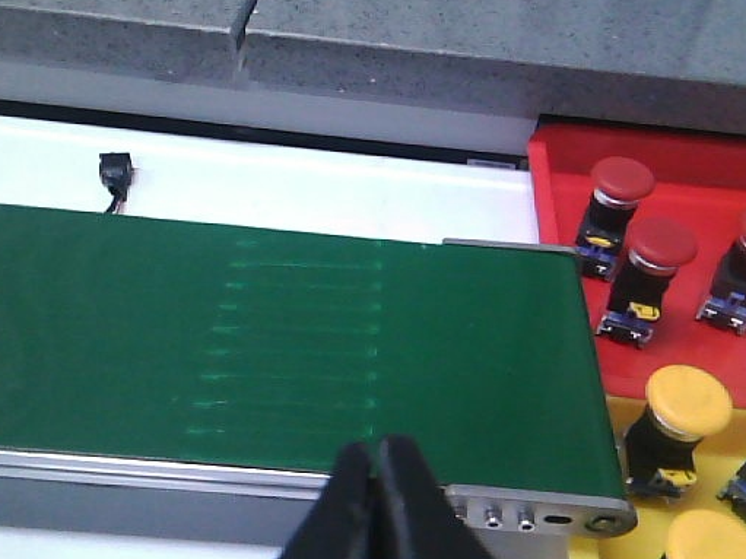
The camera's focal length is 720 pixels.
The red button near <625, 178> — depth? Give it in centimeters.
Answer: That's 43.5 centimeters.
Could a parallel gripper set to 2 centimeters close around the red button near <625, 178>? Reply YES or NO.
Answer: NO
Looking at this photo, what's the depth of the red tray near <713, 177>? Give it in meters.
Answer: The camera is 0.552 meters from the red tray near <713, 177>.
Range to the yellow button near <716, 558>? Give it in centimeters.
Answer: About 27.5 centimeters from the camera.
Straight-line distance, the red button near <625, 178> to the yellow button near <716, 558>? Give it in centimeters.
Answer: Straight line: 23.5 centimeters.
